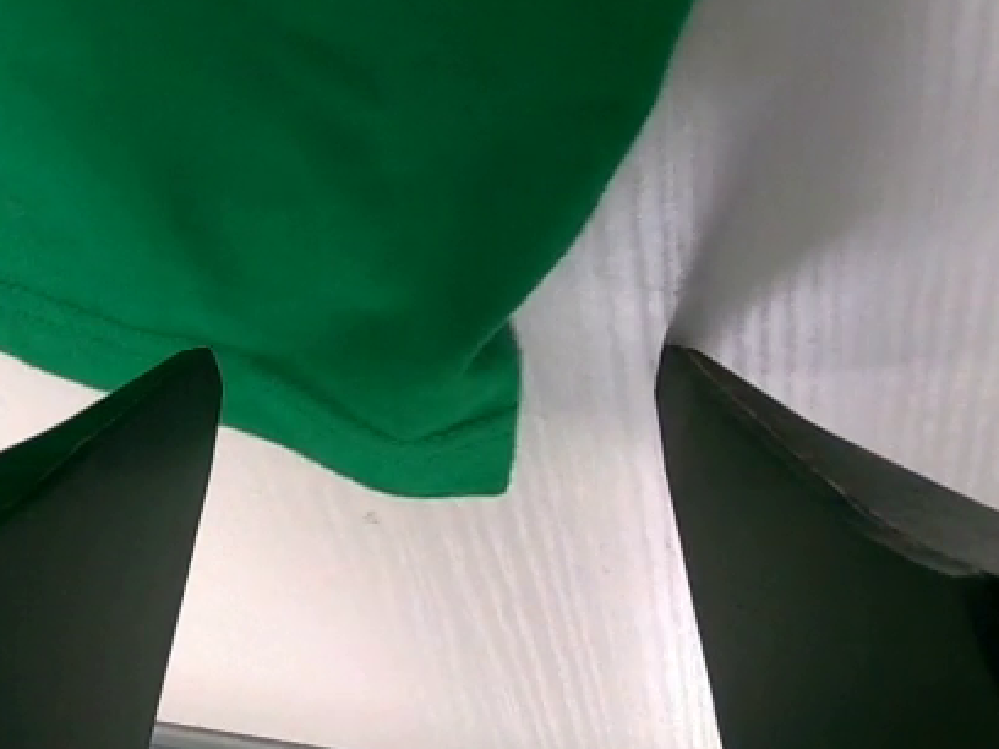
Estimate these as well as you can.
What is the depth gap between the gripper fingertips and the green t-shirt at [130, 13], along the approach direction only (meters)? approximately 0.026 m
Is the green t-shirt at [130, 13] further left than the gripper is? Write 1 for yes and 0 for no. 1
